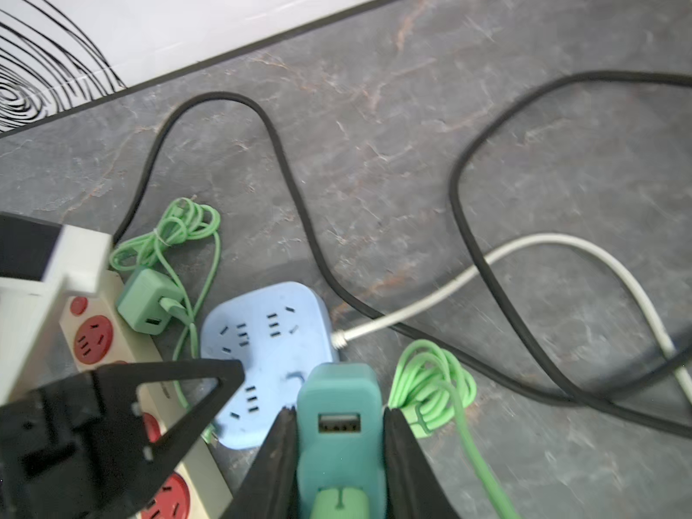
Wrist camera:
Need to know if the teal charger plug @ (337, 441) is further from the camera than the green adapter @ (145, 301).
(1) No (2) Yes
(1) No

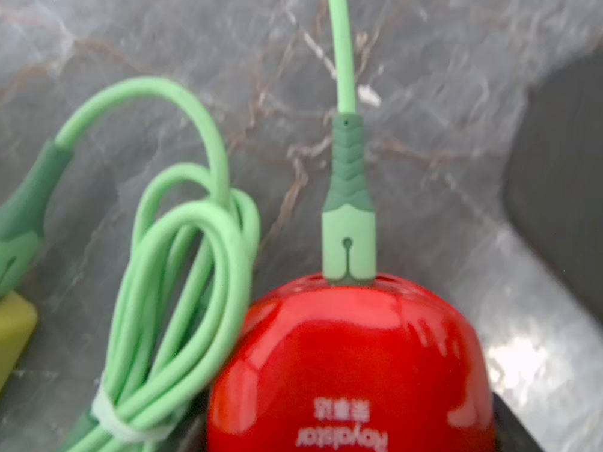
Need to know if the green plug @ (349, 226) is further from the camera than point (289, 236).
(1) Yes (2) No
(2) No

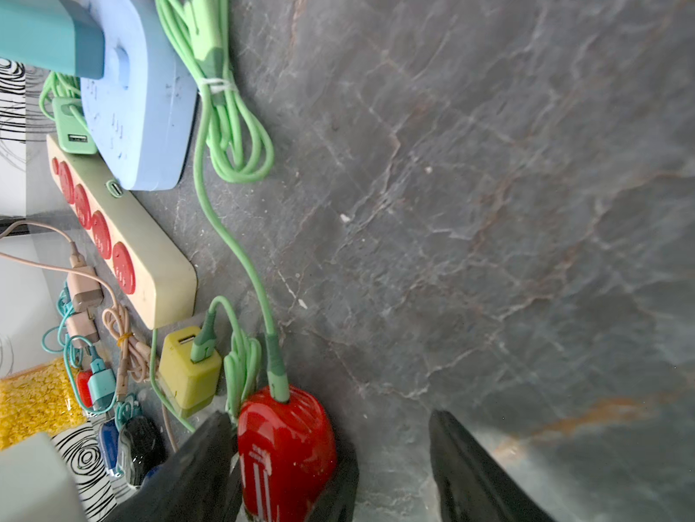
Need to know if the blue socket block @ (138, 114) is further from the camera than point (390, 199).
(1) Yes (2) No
(1) Yes

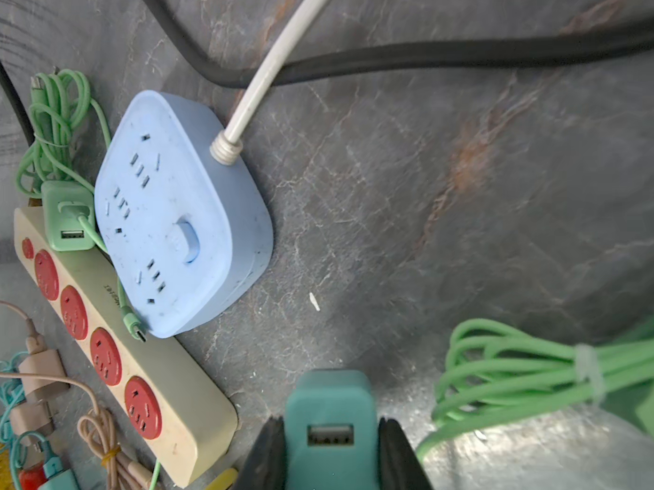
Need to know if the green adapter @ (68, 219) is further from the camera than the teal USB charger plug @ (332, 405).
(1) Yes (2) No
(1) Yes

